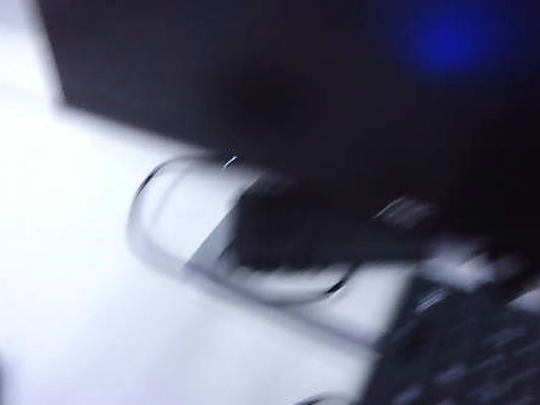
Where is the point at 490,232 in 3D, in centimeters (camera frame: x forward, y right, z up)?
(31.8, 12.4, -1.7)

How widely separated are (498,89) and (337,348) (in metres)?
0.193

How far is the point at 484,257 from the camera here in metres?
0.398

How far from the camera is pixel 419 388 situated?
320mm

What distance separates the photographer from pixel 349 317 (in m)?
0.388

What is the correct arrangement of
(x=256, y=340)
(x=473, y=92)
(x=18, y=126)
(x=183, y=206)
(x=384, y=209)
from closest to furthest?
(x=473, y=92) → (x=384, y=209) → (x=256, y=340) → (x=183, y=206) → (x=18, y=126)

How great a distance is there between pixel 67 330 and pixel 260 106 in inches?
7.98

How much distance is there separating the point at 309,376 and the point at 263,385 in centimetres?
3.0

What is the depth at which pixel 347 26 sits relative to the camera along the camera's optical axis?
0.929ft

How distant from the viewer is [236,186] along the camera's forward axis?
19.39 inches

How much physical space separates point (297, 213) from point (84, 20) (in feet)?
0.639

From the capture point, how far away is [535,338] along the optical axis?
33.9 centimetres

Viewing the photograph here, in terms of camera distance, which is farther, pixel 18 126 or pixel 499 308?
pixel 18 126

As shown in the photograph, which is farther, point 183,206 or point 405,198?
point 183,206

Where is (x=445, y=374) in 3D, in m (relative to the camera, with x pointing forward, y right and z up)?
(0.324, 0.101, -0.099)

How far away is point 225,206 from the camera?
0.475 m

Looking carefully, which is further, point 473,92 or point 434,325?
point 434,325

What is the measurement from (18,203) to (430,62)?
36.3 cm

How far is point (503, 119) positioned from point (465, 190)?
0.048 metres

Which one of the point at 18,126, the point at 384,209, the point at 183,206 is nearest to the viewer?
the point at 384,209

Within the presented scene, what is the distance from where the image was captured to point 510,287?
377 millimetres

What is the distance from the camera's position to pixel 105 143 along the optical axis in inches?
21.33

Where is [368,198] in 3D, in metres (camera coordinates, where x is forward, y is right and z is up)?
(0.343, 0.060, 0.002)
